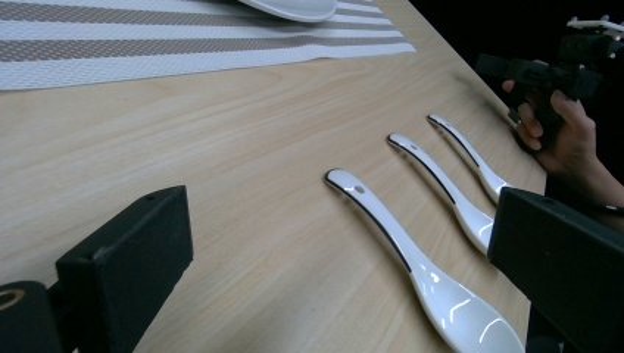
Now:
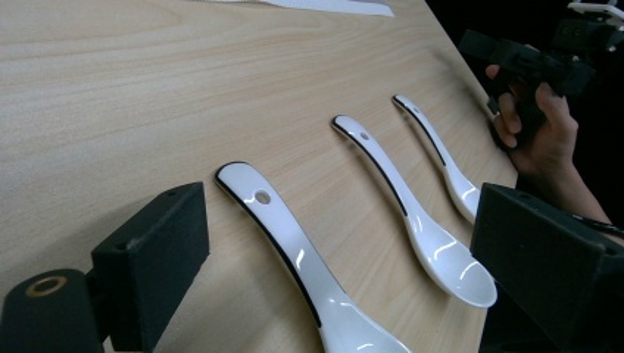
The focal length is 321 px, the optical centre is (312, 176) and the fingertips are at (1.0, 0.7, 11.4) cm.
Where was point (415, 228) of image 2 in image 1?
[463, 213]
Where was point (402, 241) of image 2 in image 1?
[453, 225]
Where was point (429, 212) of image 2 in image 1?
[471, 202]
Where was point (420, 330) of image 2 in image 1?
[479, 289]
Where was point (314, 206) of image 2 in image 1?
[387, 199]
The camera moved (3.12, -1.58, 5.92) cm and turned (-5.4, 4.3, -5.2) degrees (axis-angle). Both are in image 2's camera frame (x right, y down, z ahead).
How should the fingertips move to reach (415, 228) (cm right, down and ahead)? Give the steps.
Match in image 1: (463, 213)
Lens distortion: small
With the camera's turn undone = (463, 213) rotated by (5.4, -4.3, 5.2) degrees = (431, 194)
Disparity in y = 194 - 228 = -34 px
Pixels from centre = 194 - 176 = 18 px
Depth = (focal length × move down - pixels from centre × move ahead) / disparity = (321 × (-1.58) - 18 × 5.92) / (-34) = (-507.18 - 106.56) / (-34) = -613.74 / (-34) = 18.1 cm
Right of the camera = (x - centre x) × depth / focal length = (415 - 312) × 18.1 / 321 = 5.8 cm
Down from the camera = (y - centre y) × depth / focal length = (228 - 176) × 18.1 / 321 = 2.9 cm
Offset = (right, down, depth) - fingertips = (5.8, 2.9, 18.1) - (1.0, 0.7, 11.4) = (4.8, 2.2, 6.7) cm
If I closed now, would that point be between the fingertips? no
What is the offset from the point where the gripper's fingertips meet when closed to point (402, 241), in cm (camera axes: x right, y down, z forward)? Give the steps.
Match in image 1: (453, 225)
Lens distortion: small
With the camera's turn undone = (453, 225) rotated by (5.4, -4.3, 5.2) degrees = (420, 204)
Disparity in y = 204 - 241 = -37 px
Pixels from centre = 204 - 176 = 28 px
Depth = (focal length × move down - pixels from centre × move ahead) / disparity = (321 × (-1.58) - 28 × 5.92) / (-37) = (-507.18 - 165.76) / (-37) = -672.94 / (-37) = 18.2 cm
Right of the camera = (x - centre x) × depth / focal length = (402 - 312) × 18.2 / 321 = 5.1 cm
Down from the camera = (y - centre y) × depth / focal length = (241 - 176) × 18.2 / 321 = 3.7 cm
Offset = (right, down, depth) - fingertips = (5.1, 3.7, 18.2) - (1.0, 0.7, 11.4) = (4.1, 3.0, 6.8) cm
If I closed now, would that point be between the fingertips? no
